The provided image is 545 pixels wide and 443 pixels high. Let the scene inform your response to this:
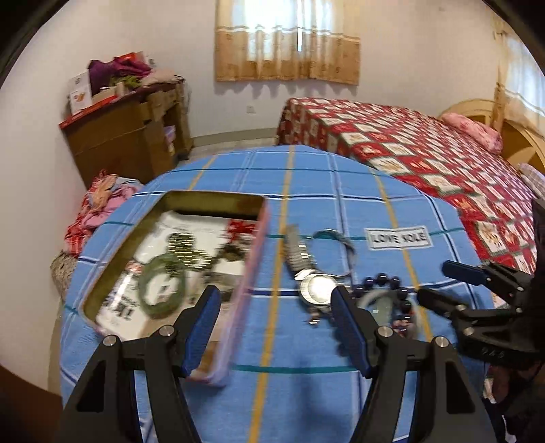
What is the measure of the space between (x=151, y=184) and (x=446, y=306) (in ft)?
1.474

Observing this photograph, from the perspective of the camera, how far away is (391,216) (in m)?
0.265

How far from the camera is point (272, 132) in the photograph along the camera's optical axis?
2.095 meters

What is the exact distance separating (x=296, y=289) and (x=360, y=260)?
0.083m

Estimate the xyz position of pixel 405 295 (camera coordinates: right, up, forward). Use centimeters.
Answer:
(12.1, -5.6, 16.1)

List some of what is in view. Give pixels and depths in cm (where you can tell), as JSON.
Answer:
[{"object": "green bangle", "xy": [160, 290]}, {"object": "gold bead necklace", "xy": [184, 249]}, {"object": "tin", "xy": [259, 235], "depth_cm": 19.6}]

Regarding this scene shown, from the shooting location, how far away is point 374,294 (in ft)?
0.576

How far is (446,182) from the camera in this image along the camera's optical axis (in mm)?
359

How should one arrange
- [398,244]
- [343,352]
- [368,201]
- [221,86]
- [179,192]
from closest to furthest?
1. [343,352]
2. [398,244]
3. [179,192]
4. [368,201]
5. [221,86]

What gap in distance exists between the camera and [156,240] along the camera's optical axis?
9.21 inches

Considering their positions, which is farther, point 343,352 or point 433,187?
point 433,187

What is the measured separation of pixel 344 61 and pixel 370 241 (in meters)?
2.261

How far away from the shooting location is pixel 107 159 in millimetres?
863

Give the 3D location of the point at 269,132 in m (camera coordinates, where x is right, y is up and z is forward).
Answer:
(-0.053, 1.113, 2.085)

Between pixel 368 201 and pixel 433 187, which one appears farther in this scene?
pixel 433 187

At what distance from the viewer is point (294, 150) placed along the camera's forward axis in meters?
0.414

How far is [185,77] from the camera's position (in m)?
1.462

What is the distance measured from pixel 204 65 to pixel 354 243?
7.067ft
